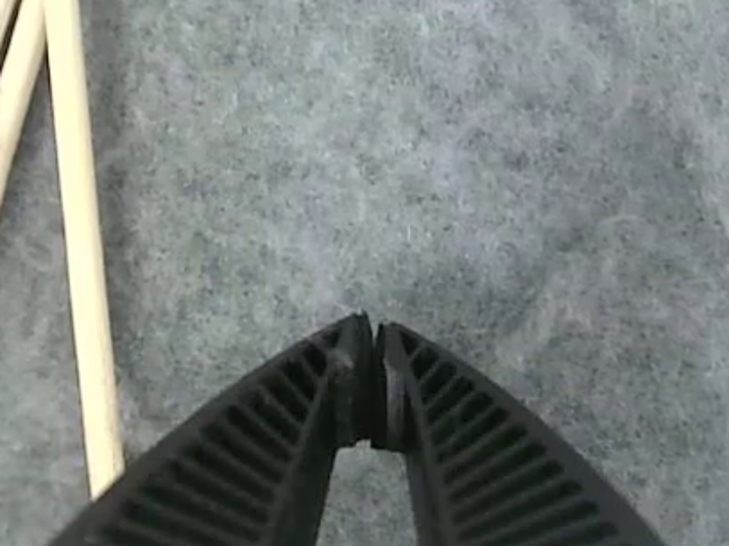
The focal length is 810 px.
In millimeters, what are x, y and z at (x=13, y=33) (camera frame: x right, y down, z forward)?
(-64, -44, 149)

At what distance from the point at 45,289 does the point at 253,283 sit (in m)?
0.037

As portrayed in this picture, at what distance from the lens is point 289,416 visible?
0.366 feet

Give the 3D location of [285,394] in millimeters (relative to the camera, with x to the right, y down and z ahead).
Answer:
(-11, 17, 116)

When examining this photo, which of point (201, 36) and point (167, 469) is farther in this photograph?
point (201, 36)

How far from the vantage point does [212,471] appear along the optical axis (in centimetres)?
9.9

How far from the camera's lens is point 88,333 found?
0.146 m

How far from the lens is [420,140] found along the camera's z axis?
0.559 feet

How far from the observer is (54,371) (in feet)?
0.492

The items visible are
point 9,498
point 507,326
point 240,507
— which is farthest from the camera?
point 507,326

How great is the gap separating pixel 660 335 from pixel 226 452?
111mm

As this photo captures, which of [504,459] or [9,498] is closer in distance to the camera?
[504,459]

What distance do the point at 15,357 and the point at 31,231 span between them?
0.022 m

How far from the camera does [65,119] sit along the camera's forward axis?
0.480ft

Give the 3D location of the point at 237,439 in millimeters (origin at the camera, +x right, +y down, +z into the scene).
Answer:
(-16, 20, 103)

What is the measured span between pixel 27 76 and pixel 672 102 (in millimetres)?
137

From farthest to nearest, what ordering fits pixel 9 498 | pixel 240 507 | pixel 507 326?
pixel 507 326, pixel 9 498, pixel 240 507

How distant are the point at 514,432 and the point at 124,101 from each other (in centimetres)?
9.9

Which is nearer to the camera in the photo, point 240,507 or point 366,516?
point 240,507

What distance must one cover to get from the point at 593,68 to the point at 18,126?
0.120 metres

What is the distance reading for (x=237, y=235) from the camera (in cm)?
16.0

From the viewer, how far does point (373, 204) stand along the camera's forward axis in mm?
167

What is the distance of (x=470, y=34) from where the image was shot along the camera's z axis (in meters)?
0.174
